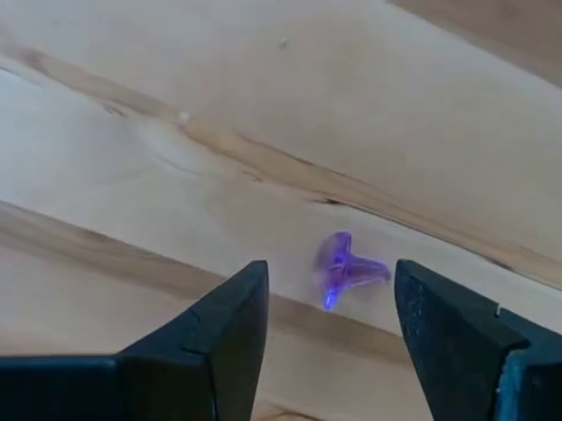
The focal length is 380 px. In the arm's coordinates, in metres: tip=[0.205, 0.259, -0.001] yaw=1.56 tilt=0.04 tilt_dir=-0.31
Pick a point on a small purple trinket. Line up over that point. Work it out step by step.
Small purple trinket: pixel (347, 270)
Spot straight below the gripper: (334, 259)
Error right in the image ≈ 0.004 m
Error up in the image ≈ -0.004 m
Image right, in the arm's axes = (cos(yaw), sin(yaw)) = (cos(1.56), sin(1.56)) = (0.011, 1.000)
Image up, in the arm's axes = (-sin(yaw), cos(yaw)) = (-1.000, 0.011)
Move = error right × image right + error up × image up = 0.004 × (0.011, 1.000) + (-0.004) × (-1.000, 0.011) = (0.004, 0.004) m
Target = tip + move = (0.205, 0.259) + (0.004, 0.004) = (0.209, 0.263) m
Length of the move = √(0.004² + 0.004²) = 0.006 m
Lined up to begin with (within 0.02 m)? 0.006 < 0.02, so yes
